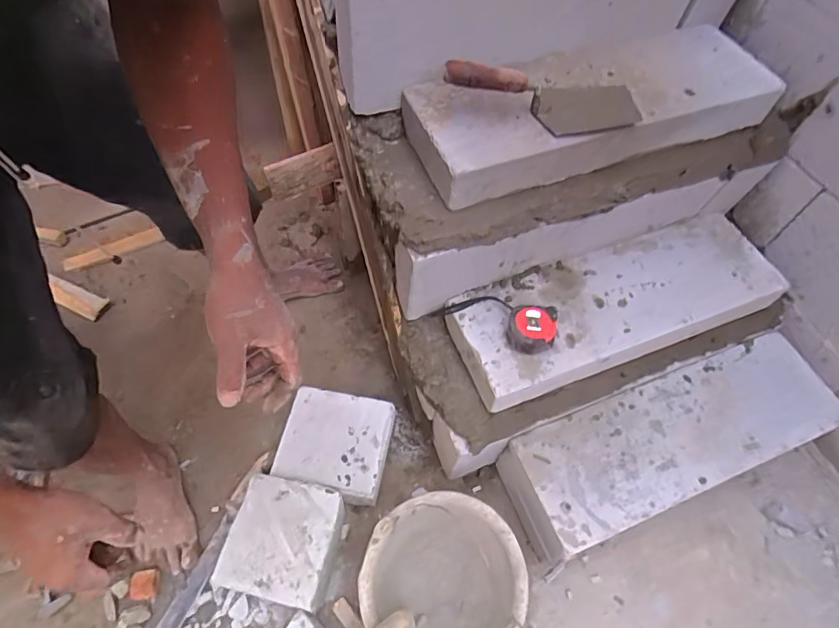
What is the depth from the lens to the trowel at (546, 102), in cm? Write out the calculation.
Edge pixels: (444, 79), (639, 112)
Actual size across the view ≈ 30.0 cm
Apparent size = sqrt((639 - 444)^2 + (112 - 79)^2) = 198 px
Focal length ≈ 480 px
Depth = focal length * actual size / apparent size = 480 * 30.0 / 198 = 72.7 cm
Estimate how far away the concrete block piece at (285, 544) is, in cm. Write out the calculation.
Edge pixels: (298, 480), (265, 600)
Actual size across the view ≈ 22.3 cm
Apparent size = sqrt((298 - 265)^2 + (600 - 480)^2) = 124 px
Depth = focal length * actual size / apparent size = 480 * 22.3 / 124 = 86.3 cm
